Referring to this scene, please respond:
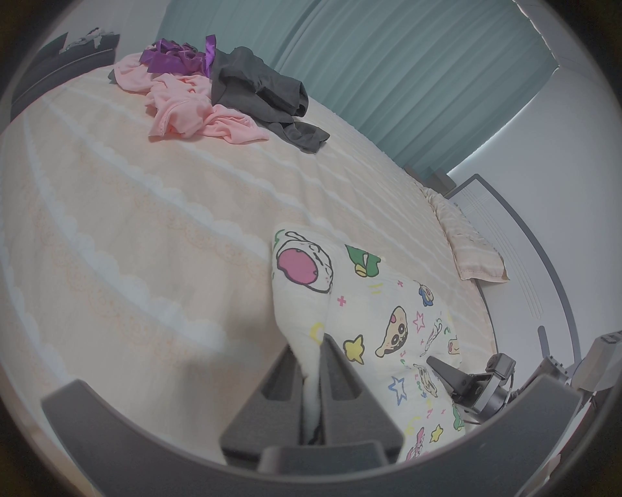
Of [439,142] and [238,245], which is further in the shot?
[439,142]

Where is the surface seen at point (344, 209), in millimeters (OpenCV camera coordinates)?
(51, -59, 248)

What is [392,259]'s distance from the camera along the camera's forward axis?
25.5 cm

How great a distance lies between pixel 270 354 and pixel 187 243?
9.8cm

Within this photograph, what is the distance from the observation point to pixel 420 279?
282 mm

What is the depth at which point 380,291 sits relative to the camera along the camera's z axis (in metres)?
0.13

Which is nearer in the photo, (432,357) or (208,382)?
(208,382)

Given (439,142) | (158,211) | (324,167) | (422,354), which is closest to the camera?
(158,211)

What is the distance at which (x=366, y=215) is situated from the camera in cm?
28.1

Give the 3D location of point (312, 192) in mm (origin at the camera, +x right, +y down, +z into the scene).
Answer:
(2, -78, 225)

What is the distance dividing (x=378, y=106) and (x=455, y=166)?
0.96 meters

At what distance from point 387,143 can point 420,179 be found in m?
0.45

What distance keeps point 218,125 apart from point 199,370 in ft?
0.88

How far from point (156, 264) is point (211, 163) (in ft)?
0.41

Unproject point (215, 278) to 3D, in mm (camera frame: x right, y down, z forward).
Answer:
(-66, 21, 107)

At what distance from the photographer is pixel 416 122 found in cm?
103.9

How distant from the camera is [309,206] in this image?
20.5cm

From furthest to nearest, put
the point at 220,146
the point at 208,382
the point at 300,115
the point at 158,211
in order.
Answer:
the point at 300,115
the point at 220,146
the point at 158,211
the point at 208,382

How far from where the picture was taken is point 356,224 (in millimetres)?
246

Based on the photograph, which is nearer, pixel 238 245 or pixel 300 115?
pixel 238 245

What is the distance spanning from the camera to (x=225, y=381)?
0.254 ft

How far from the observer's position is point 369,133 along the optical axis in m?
1.21

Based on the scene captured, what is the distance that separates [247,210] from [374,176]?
43.1cm
